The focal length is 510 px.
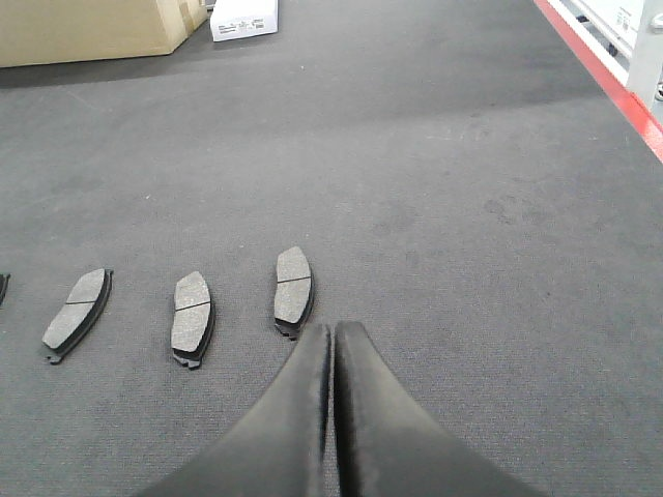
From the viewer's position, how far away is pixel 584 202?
0.537m

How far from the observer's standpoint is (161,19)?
1.045 meters

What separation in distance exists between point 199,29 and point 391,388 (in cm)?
126.2

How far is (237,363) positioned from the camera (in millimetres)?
433

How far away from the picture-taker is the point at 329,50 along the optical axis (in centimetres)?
98.8

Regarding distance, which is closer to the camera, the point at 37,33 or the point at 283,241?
the point at 283,241

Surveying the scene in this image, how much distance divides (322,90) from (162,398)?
578 mm

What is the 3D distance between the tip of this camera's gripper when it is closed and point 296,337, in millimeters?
329

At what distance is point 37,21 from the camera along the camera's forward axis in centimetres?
107.4

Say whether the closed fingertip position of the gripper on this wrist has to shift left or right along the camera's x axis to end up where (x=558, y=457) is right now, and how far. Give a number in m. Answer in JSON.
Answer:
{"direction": "right", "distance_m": 0.149}

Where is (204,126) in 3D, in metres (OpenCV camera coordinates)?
(-0.194, -0.165, 0.795)

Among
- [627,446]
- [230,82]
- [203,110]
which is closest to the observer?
[627,446]

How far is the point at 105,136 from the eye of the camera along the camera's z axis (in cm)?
81.6

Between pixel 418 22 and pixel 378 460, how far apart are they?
42.94 inches

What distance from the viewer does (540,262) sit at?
18.81 inches

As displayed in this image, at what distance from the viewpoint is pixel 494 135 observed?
66.6 centimetres

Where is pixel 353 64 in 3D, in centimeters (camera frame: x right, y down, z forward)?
(4.1, -29.9, 91.2)

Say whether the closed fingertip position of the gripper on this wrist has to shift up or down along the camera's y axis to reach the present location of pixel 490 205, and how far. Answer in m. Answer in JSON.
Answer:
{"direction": "up", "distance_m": 0.060}

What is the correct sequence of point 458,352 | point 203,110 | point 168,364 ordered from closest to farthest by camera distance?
point 458,352 → point 168,364 → point 203,110

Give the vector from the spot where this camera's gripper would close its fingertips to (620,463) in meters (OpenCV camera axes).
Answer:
(0.185, 0.117, 0.212)

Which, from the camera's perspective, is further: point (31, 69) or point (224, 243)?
point (31, 69)

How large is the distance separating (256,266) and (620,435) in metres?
0.337

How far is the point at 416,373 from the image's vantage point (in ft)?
1.322

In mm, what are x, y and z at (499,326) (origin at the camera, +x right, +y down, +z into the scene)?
(139, 77, 427)

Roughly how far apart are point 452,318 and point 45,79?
101.5 centimetres

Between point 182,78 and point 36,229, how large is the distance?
452 mm

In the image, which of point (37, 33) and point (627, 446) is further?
point (37, 33)
